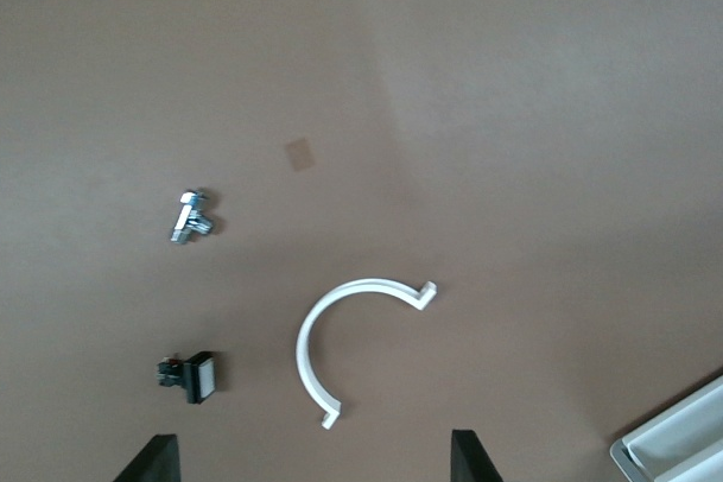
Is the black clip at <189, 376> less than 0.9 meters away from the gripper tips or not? Yes.
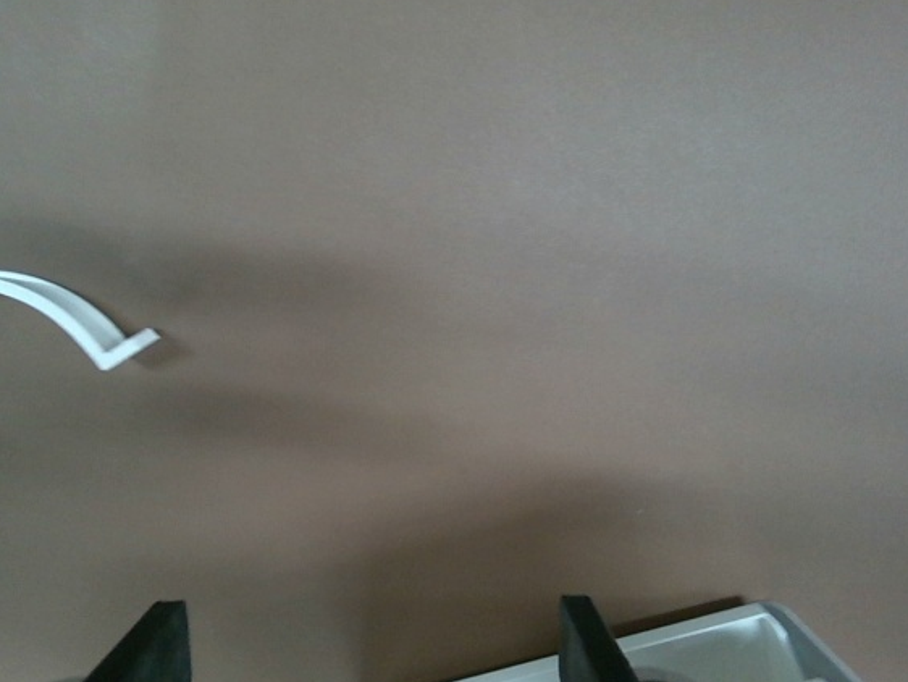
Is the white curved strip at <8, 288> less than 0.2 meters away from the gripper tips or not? No.
